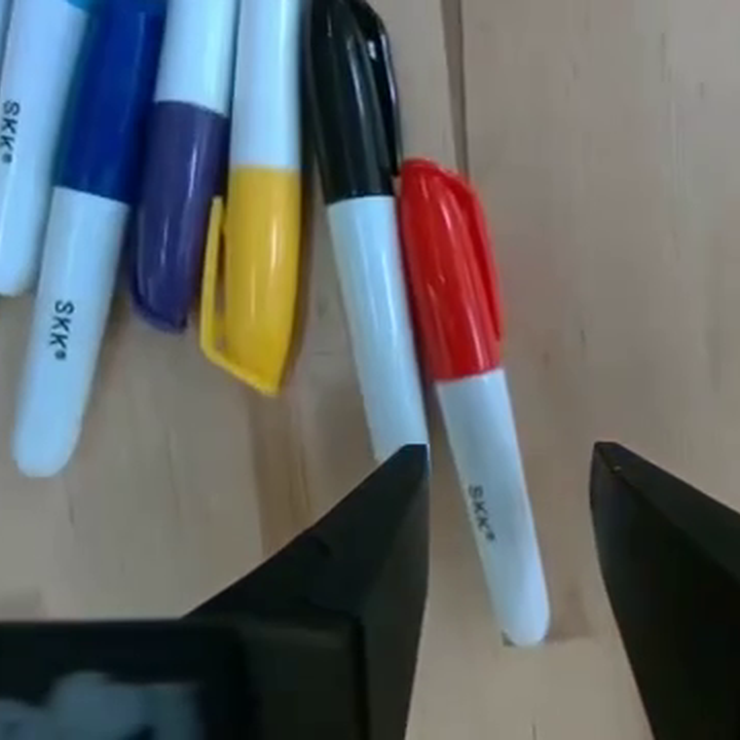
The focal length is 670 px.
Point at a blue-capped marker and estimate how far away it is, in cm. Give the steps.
Pixel: (95, 192)
Endpoints: (47, 229), (120, 242)
Size in the image = sqrt((120 - 47)^2 + (242 - 229)^2) = 74 px
True size ≈ 1.2 cm
Distance from the camera = focal length * true size / size in the image = 670 * 1.2 / 74 = 10.9 cm
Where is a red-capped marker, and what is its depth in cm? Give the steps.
Pixel: (442, 218)
Endpoints: (432, 163), (512, 642)
Size in the image = sqrt((512 - 432)^2 + (642 - 163)^2) = 486 px
True size ≈ 8.7 cm
Distance from the camera = focal length * true size / size in the image = 670 * 8.7 / 486 = 12.0 cm
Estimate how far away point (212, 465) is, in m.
0.127
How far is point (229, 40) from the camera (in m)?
0.114
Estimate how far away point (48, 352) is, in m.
0.116
